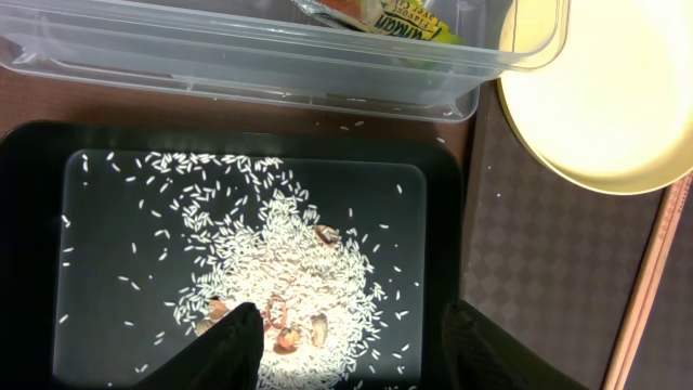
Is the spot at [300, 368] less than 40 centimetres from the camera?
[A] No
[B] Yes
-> B
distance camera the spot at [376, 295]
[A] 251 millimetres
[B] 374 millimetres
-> A
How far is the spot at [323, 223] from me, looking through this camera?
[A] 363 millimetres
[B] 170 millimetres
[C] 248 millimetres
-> C
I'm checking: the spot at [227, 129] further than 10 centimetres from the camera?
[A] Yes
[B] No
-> A
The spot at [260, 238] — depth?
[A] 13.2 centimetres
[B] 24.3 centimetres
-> B
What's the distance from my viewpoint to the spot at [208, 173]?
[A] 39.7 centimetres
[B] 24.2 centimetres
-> B
